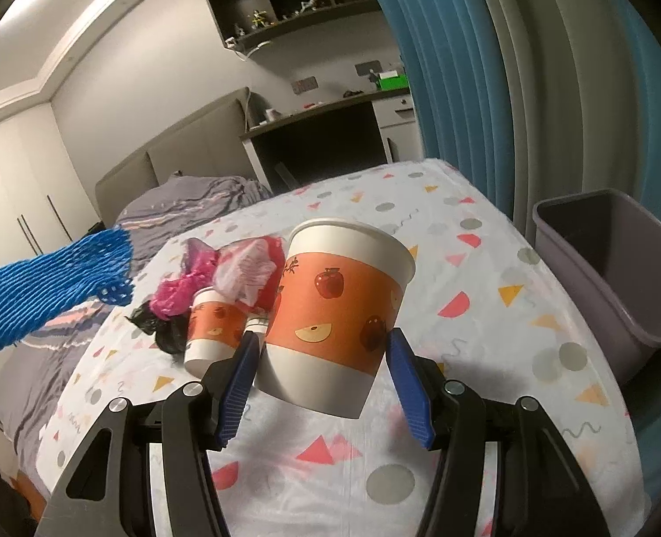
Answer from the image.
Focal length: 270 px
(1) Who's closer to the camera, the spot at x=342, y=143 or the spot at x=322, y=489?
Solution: the spot at x=322, y=489
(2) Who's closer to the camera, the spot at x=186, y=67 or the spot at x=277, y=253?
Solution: the spot at x=277, y=253
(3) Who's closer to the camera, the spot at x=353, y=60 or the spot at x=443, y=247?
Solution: the spot at x=443, y=247
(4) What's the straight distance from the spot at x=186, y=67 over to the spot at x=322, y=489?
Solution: 2.34 m
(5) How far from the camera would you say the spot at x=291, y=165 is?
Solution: 1.66 m
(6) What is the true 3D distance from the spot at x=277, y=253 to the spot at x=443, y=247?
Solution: 0.20 m
